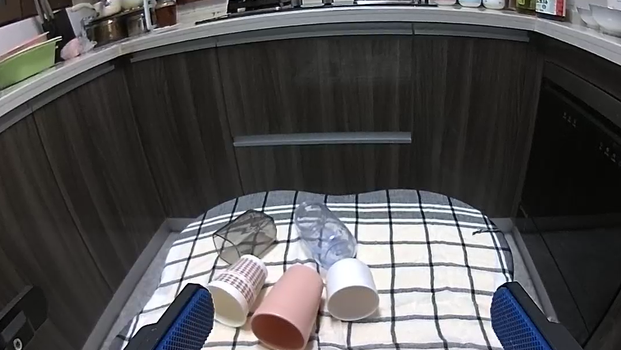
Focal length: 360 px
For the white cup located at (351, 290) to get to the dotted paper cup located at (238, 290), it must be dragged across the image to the left.
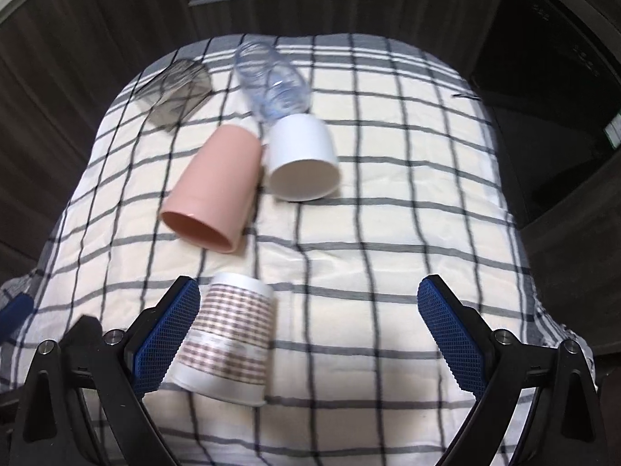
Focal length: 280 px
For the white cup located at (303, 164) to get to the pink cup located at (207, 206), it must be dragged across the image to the left.
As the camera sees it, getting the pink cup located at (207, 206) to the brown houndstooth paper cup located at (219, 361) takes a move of 1.8 centimeters right, 10.5 centimeters down and 4.7 centimeters back.
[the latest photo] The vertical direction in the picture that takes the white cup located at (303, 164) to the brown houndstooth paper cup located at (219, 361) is down.
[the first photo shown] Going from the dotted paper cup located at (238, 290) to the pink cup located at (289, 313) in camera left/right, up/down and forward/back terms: 7.6 centimeters right, 1.3 centimeters down and 4.3 centimeters back.
